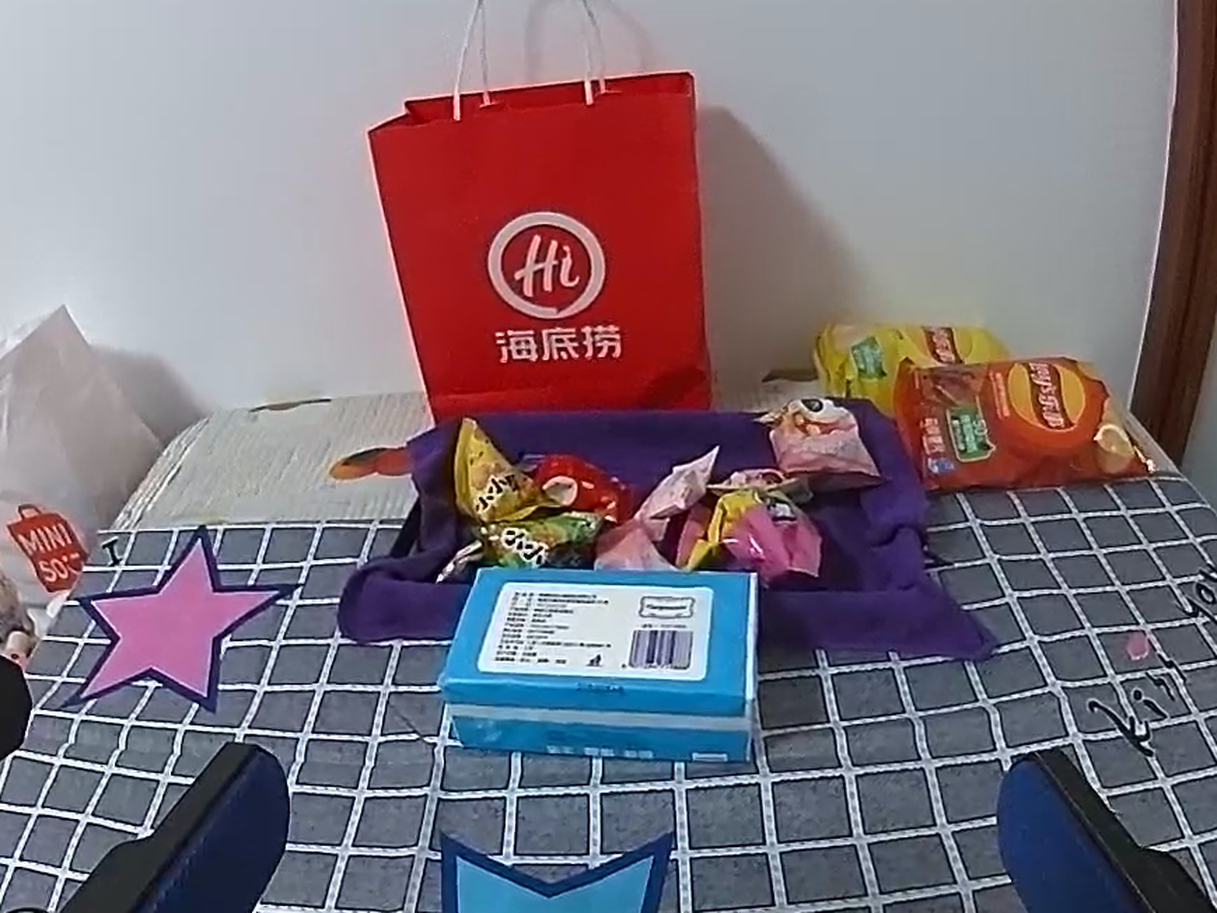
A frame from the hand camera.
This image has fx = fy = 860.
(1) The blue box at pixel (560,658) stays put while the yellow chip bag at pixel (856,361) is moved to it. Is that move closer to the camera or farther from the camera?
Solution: Closer.
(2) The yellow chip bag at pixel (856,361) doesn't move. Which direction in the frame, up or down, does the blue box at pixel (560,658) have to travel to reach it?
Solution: Up.
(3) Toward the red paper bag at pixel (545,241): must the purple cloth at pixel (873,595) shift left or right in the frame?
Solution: Left.
